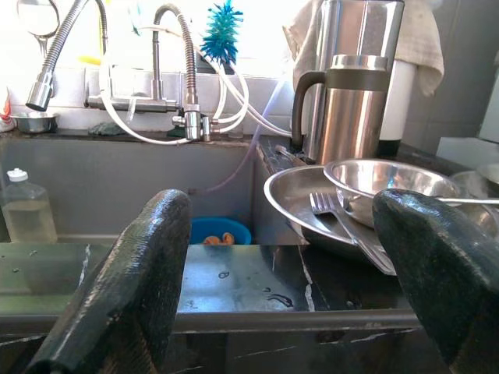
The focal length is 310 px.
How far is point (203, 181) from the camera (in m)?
0.652
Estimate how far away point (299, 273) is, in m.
0.211
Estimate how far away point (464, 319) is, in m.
0.063
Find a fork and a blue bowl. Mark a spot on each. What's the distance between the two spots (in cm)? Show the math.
Fork: at (323, 202), depth ~ 31.2 cm
Blue bowl: at (208, 226), depth ~ 65.9 cm
Offset across the image ~ 17.4 cm
Depth offset = 65.9 - 31.2 = 34.7 cm
Straight-line distance = sqrt(offset across the image**2 + depth offset**2) = sqrt(17.4**2 + 34.7**2) = 38.8 cm
